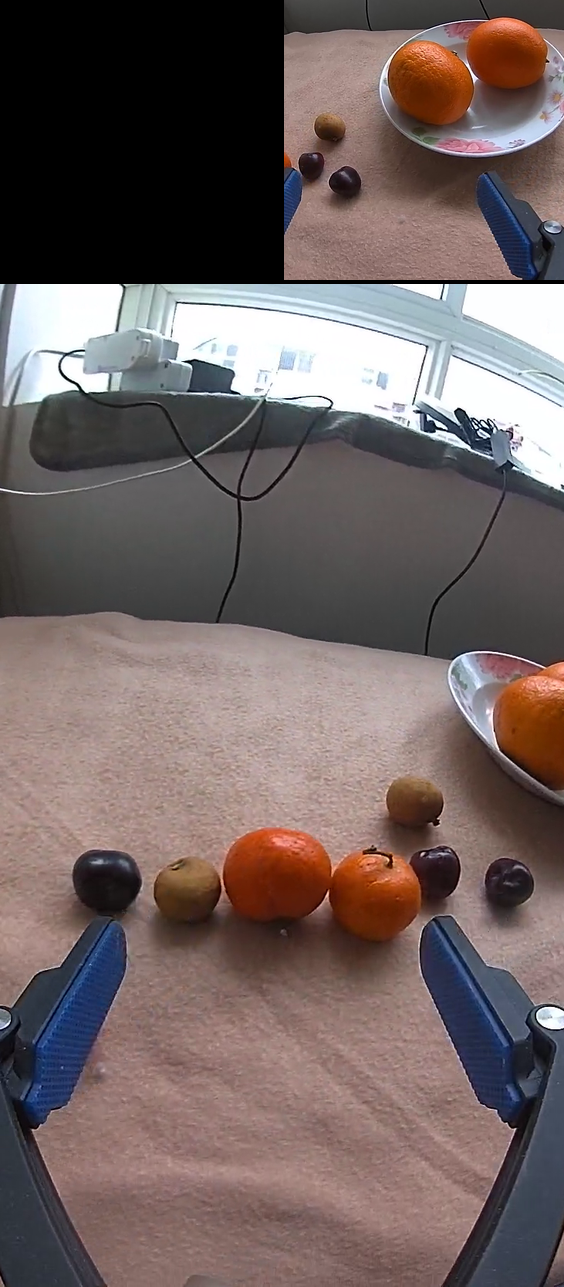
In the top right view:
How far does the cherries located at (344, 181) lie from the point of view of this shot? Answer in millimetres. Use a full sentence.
From the lens, the cherries located at (344, 181) is about 191 millimetres away.
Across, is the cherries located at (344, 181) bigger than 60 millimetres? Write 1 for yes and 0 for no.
0
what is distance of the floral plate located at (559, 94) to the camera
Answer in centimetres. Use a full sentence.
The camera is separated from the floral plate located at (559, 94) by 18.5 centimetres.
